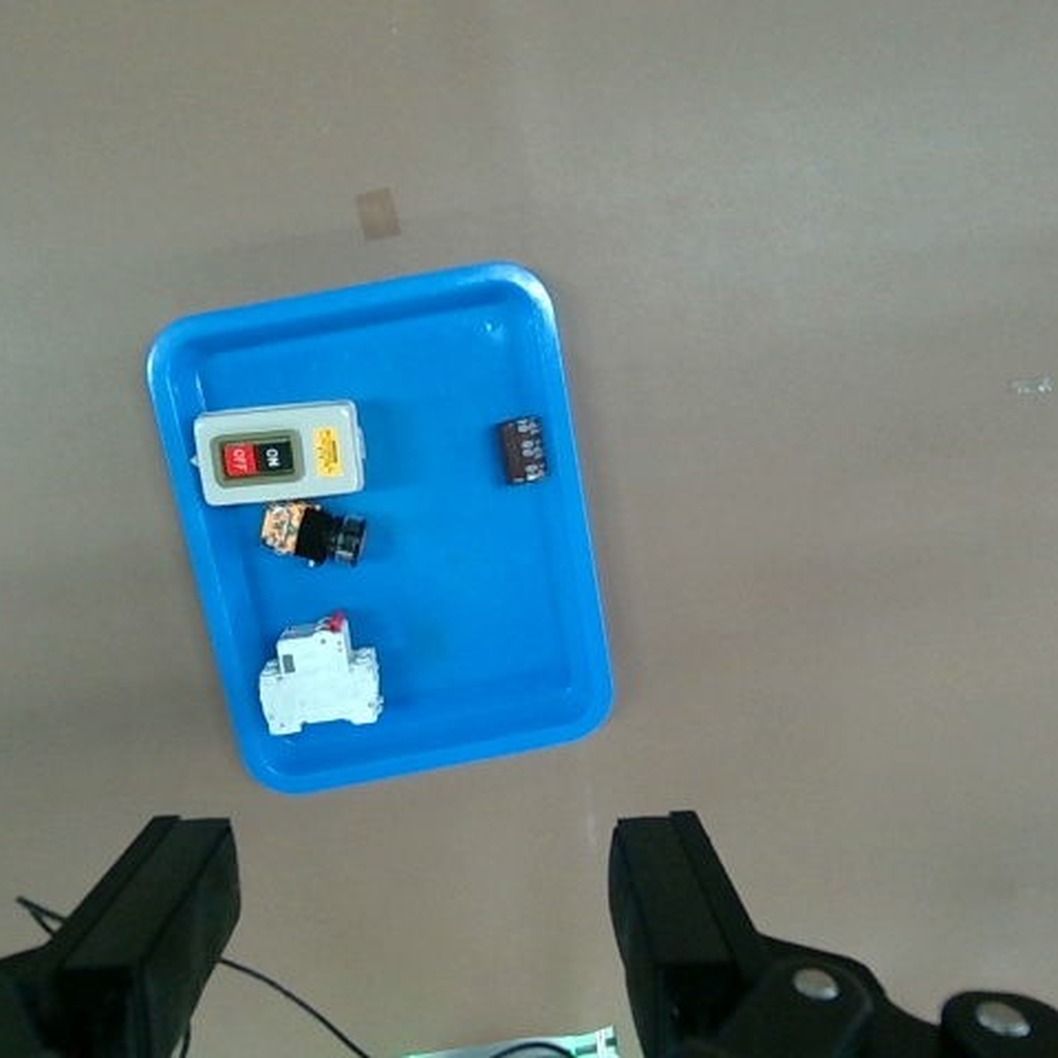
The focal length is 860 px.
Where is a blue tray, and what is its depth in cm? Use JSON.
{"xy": [474, 589], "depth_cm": 61.4}
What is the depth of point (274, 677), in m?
0.579
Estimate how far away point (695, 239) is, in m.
0.577
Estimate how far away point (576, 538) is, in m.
0.584
